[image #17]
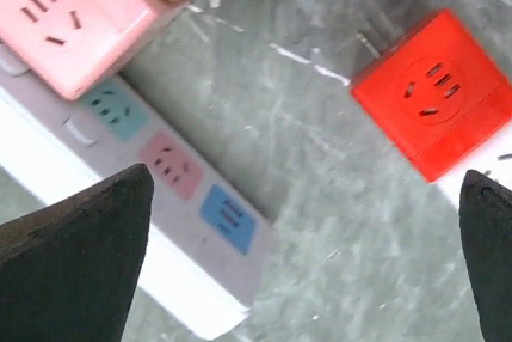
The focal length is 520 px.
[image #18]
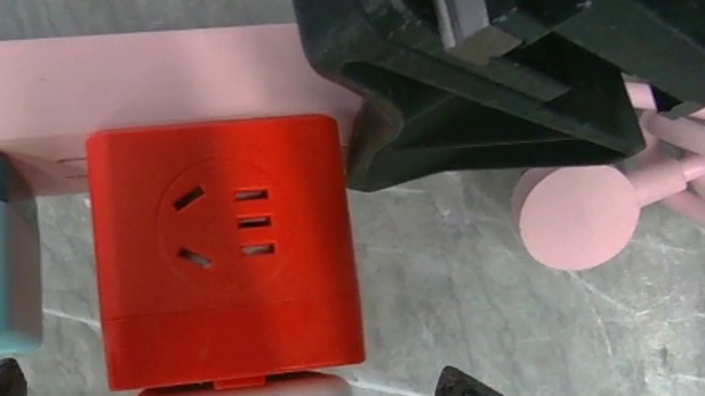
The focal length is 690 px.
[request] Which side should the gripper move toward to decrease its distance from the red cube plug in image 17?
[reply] right
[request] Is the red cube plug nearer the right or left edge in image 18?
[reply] left
